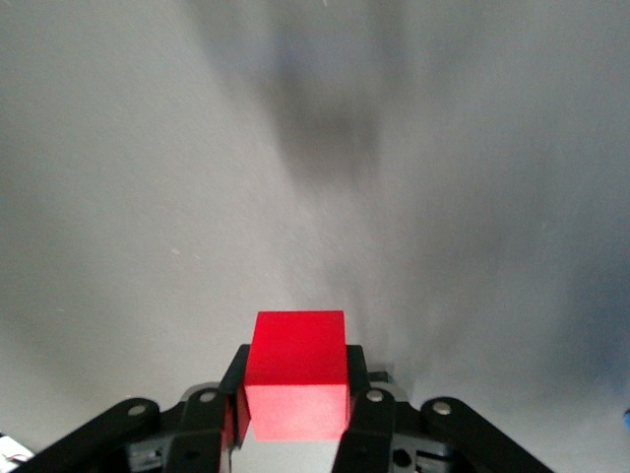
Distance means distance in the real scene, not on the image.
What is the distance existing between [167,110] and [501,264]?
8.64 inches

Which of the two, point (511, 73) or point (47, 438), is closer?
point (511, 73)

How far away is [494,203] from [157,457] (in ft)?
0.671

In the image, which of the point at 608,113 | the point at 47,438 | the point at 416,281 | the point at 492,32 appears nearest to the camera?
the point at 492,32

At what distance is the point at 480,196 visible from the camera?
218 millimetres

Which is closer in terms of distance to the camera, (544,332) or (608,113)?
(608,113)

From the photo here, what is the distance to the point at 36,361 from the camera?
0.972 ft

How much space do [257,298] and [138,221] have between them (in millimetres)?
91

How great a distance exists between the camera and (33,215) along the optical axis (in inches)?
8.60

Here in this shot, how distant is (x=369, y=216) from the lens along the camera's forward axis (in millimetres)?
225

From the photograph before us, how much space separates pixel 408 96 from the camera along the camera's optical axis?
0.184 m

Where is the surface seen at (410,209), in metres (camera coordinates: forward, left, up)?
(0.222, -0.054, 0.017)

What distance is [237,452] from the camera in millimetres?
386

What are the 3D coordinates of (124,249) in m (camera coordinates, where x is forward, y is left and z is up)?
(0.234, 0.119, -0.007)

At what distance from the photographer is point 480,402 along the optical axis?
0.343 meters

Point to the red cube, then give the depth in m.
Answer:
(296, 374), 0.129 m

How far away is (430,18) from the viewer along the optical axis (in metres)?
0.165

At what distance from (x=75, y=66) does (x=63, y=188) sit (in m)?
0.069
